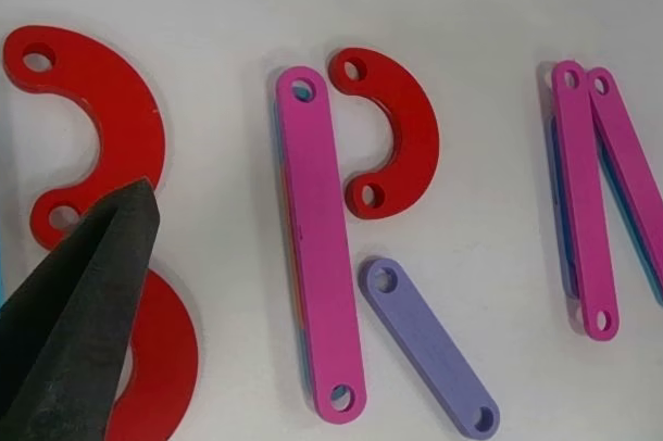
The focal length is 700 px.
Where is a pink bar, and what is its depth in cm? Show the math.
Pixel: (303, 115)
Edge pixels: (298, 66), (341, 422)
Size in pixels = √((341 − 298)² + (422 − 66)²) = 359 px
True size ≈ 13.1 cm
Distance = focal length × true size / size in pixels = 700 × 13.1 / 359 = 25.5 cm
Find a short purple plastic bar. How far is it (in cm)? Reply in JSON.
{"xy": [613, 117], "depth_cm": 34.3}
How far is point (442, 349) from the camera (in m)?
0.279
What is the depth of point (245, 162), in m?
0.258
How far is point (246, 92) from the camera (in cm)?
26.1
